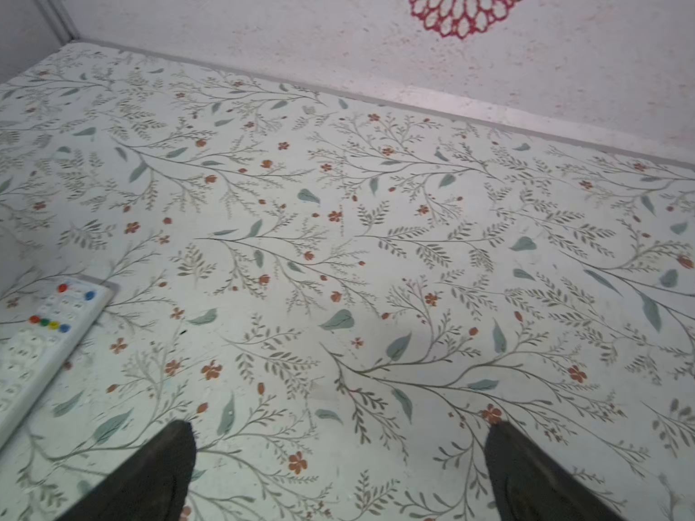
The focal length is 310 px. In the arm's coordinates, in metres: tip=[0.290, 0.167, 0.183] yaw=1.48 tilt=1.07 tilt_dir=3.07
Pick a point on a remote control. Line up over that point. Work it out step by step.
Remote control: at (2, 387)
Where the gripper would land: (344, 468)
Gap right in the picture: about -0.278 m
Gap up in the picture: about 0.053 m
Picture right, in the arm's axes = (cos(yaw), sin(yaw)) = (cos(1.48), sin(1.48)) = (0.091, 0.996)
Picture up, in the arm's axes = (-sin(yaw), cos(yaw)) = (-0.996, 0.091)
Move = gap right * picture right + gap up * picture up = -0.278 * (0.091, 0.996) + 0.053 * (-0.996, 0.091) = (-0.078, -0.272) m
New position = tip + move = (0.290, 0.167) + (-0.078, -0.272) = (0.212, -0.105) m
Distance to move = sqrt((-0.078)^2 + (-0.272)^2) = 0.283 m
Lined up already (within 0.02 m)? 0.283 >= 0.02, so no
